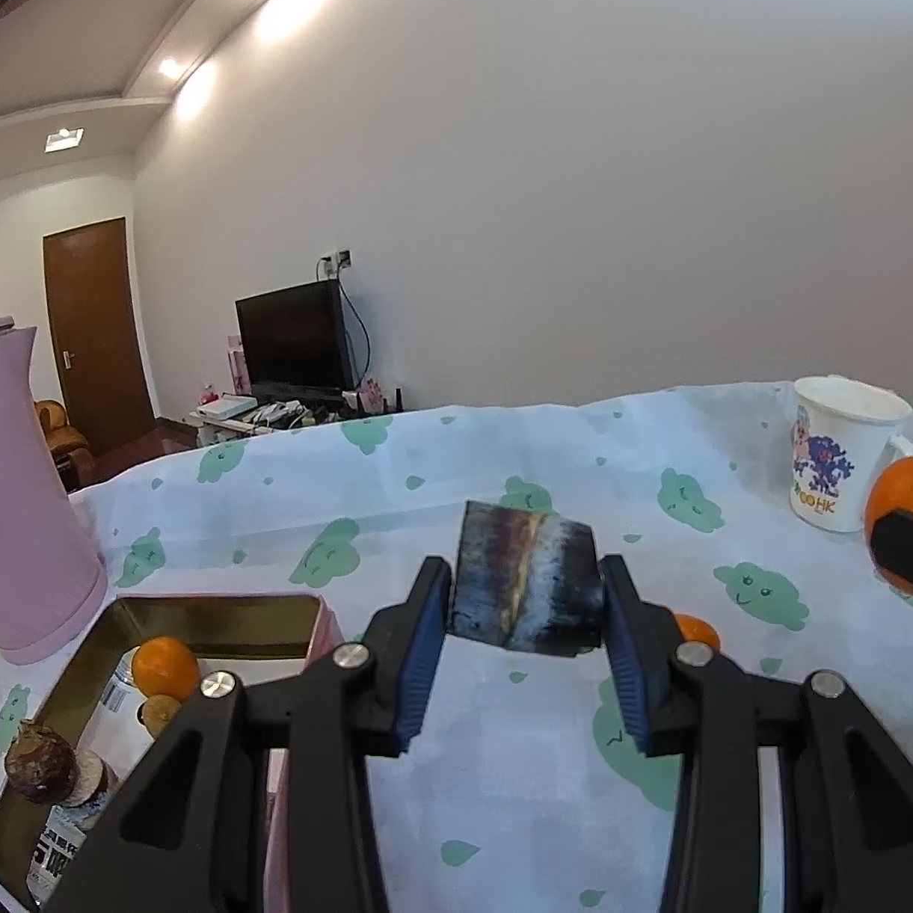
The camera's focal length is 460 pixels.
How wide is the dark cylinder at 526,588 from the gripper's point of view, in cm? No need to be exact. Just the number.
3
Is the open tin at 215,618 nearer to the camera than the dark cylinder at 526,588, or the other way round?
dark cylinder
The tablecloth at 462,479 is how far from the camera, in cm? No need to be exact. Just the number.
34
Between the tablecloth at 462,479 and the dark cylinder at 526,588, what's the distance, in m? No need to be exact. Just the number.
0.24
